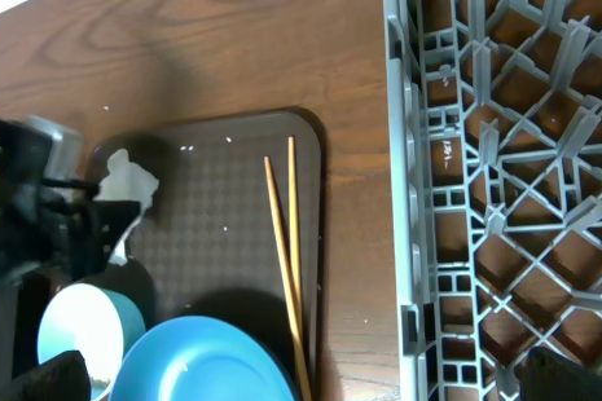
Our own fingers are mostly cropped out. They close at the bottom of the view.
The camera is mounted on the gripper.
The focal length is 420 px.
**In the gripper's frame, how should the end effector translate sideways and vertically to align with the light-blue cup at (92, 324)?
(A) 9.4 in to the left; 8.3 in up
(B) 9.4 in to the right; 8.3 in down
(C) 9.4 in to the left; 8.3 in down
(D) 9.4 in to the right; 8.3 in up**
C

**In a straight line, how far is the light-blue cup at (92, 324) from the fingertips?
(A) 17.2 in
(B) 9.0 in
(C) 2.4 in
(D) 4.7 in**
A

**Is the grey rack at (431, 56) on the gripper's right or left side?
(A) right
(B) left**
A

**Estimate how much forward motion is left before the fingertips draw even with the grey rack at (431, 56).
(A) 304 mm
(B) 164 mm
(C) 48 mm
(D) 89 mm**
A

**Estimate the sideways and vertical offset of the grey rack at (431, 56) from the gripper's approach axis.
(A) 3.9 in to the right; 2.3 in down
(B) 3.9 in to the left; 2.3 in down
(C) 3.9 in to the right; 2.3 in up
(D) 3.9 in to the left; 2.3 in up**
C

